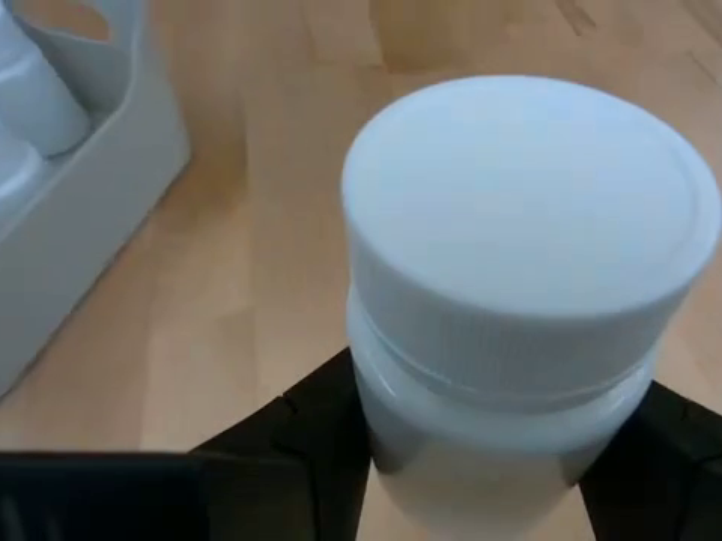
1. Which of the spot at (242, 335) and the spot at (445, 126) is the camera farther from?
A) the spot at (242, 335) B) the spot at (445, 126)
A
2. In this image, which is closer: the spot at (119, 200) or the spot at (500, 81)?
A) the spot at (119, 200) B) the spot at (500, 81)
B
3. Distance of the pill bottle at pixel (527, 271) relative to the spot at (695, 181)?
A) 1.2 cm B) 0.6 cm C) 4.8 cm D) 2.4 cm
D
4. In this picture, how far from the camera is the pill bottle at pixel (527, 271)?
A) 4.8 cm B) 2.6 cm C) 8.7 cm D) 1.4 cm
A
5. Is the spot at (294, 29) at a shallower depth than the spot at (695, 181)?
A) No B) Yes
A
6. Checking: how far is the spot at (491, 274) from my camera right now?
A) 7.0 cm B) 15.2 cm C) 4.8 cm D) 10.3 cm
C
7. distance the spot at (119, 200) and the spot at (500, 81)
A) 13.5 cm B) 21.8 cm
B
